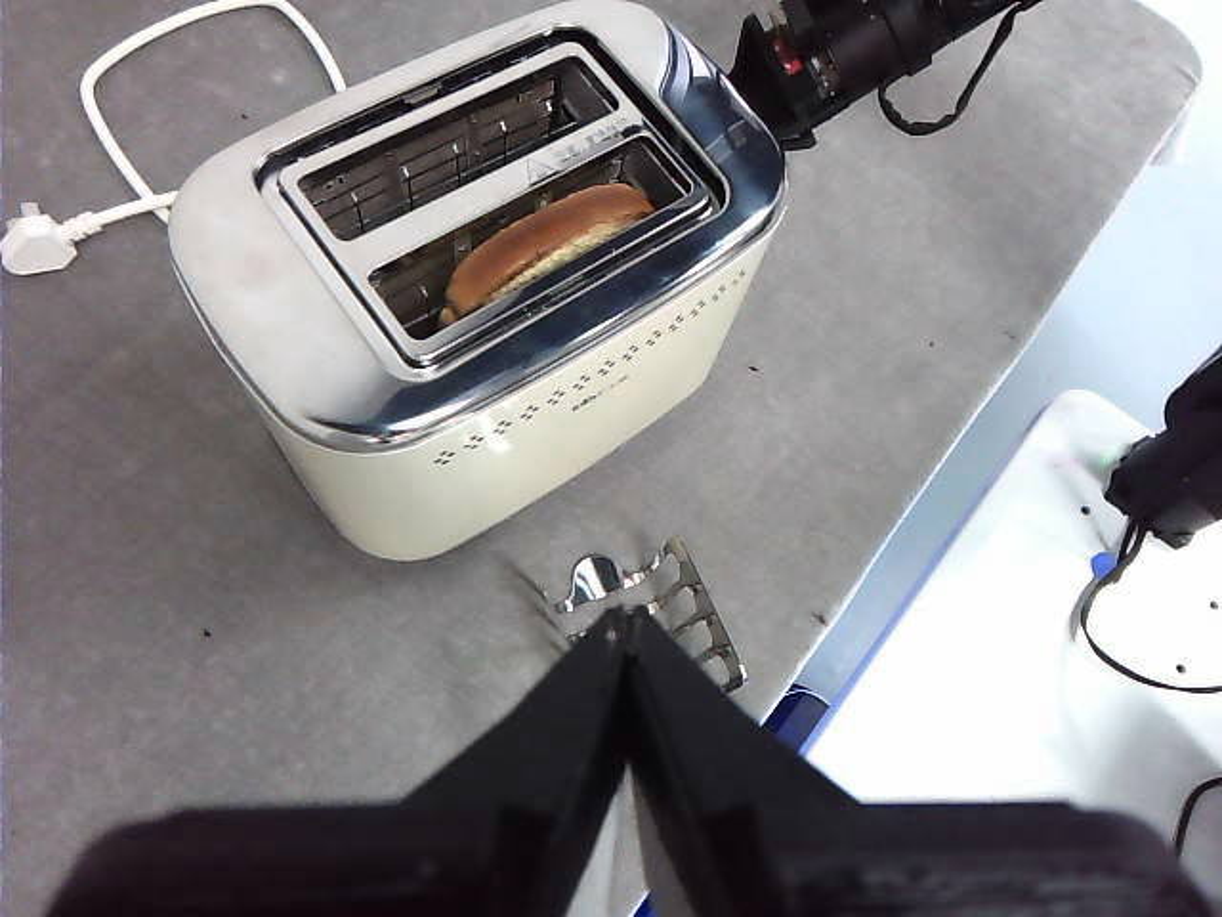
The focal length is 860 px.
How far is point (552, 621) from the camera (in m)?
0.475
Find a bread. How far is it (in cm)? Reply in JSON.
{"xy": [545, 239], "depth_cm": 33.7}
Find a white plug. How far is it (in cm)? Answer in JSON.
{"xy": [35, 247], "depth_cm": 49.5}
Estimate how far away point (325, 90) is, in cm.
58.5
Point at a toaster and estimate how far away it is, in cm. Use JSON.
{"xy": [319, 237], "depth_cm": 33.8}
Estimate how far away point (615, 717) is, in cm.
10.7
